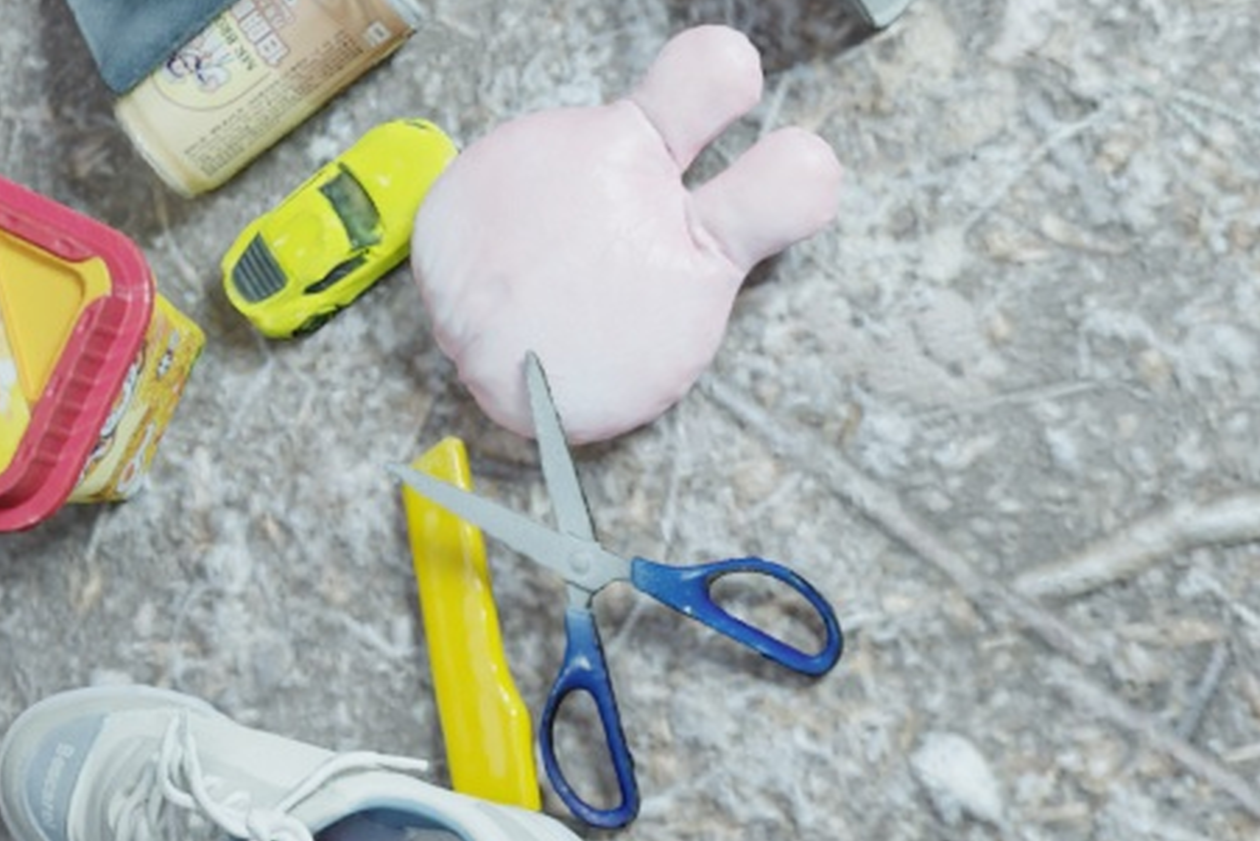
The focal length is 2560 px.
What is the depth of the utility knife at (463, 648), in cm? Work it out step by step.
Edges: (437, 442), (499, 803)
True size parallel to the image plane ≈ 13.3 cm
Apparent size = √((499 - 437)² + (803 - 442)²) = 366 px
Distance = focal length × true size / apparent size = 2560 × 13.3 / 366 = 93.0 cm
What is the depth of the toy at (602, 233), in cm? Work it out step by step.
Edges: (469, 395), (818, 135)
True size parallel to the image plane ≈ 15.7 cm
Apparent size = √((818 - 469)² + (395 - 135)²) = 435 px
Distance = focal length × true size / apparent size = 2560 × 15.7 / 435 = 92.4 cm
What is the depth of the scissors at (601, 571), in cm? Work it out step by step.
Edges: (535, 355), (820, 676)
True size parallel to the image plane ≈ 15.1 cm
Apparent size = √((820 - 535)² + (676 - 355)²) = 429 px
Distance = focal length × true size / apparent size = 2560 × 15.1 / 429 = 90.1 cm
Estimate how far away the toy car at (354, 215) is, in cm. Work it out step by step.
Edges: (238, 312), (456, 142)
True size parallel to the image plane ≈ 10.6 cm
Apparent size = √((456 - 238)² + (312 - 142)²) = 276 px
Distance = focal length × true size / apparent size = 2560 × 10.6 / 276 = 98.3 cm
